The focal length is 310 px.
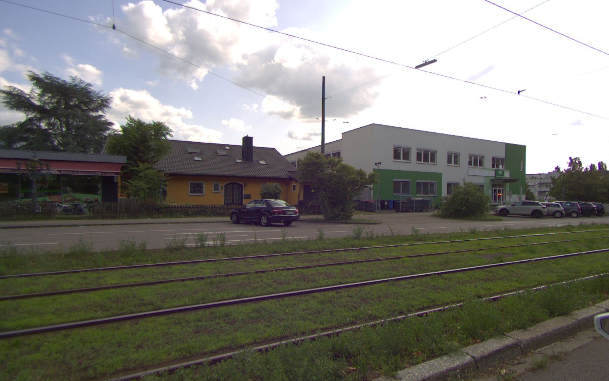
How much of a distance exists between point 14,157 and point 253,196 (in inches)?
713

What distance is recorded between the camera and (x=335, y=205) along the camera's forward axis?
21.3 meters

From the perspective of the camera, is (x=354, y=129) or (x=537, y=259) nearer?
(x=537, y=259)

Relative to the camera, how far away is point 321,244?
8964mm

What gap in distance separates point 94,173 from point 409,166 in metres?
31.6

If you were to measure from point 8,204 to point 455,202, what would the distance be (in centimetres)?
2995

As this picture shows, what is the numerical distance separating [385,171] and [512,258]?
1136 inches

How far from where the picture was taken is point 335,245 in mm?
9236

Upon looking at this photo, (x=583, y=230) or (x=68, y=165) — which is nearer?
(x=583, y=230)

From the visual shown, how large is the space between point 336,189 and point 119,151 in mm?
16763

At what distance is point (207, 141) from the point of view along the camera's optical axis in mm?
37800

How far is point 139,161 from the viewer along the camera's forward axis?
76.9 feet

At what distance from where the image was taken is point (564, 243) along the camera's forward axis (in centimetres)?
1020

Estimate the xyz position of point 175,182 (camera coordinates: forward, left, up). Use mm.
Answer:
(28531, 11993, 913)

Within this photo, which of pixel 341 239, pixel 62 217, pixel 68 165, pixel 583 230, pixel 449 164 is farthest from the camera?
pixel 449 164

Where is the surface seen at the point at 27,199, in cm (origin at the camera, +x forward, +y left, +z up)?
(2153, 1926, -47)

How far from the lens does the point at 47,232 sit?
38.2 ft

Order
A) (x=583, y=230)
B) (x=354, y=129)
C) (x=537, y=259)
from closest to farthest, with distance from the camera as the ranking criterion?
1. (x=537, y=259)
2. (x=583, y=230)
3. (x=354, y=129)

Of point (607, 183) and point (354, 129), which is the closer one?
point (354, 129)

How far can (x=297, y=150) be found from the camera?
171ft

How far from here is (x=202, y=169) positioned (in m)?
28.8

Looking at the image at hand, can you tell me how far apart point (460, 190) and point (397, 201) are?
261 inches

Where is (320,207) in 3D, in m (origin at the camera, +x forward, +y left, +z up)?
(22.19, -0.94, -1.00)
